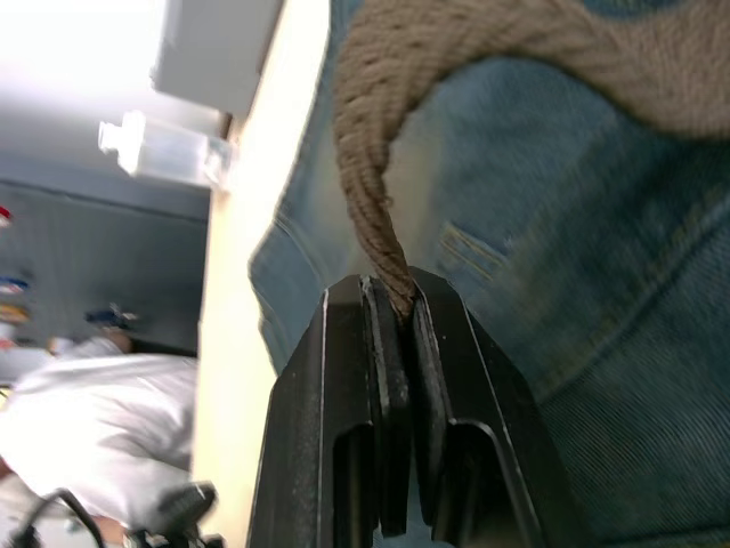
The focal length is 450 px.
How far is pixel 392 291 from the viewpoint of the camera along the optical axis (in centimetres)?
7.4

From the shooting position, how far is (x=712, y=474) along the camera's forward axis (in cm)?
8.1

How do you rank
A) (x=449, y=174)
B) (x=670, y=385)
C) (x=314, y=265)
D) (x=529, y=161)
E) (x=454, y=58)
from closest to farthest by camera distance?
(x=454, y=58)
(x=670, y=385)
(x=529, y=161)
(x=449, y=174)
(x=314, y=265)

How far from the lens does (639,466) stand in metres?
0.09

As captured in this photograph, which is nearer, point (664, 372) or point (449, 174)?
point (664, 372)

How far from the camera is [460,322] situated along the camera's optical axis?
0.07 m

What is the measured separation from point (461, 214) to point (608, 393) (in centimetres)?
9.5

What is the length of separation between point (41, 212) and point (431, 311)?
1052mm

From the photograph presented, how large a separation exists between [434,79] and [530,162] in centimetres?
9.4

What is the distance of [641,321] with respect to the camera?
9.4cm

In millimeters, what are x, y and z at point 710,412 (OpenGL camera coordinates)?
(65, -27, -82)

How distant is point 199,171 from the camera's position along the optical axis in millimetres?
607

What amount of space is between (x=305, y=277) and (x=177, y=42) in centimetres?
36.9

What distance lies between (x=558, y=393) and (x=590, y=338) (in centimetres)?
1.6

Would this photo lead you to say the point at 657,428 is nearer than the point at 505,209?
Yes

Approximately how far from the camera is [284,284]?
36.5 cm

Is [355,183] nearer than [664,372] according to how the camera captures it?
Yes

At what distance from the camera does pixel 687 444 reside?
0.09 meters

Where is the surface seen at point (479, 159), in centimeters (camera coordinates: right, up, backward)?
(4.5, 4.2, -17.0)

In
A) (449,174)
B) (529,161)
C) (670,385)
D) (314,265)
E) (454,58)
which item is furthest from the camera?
(314,265)

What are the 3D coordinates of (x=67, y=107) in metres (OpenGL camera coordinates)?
(-0.513, 0.283, -0.779)

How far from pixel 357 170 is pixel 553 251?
3.04 inches

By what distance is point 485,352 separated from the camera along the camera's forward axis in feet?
0.21
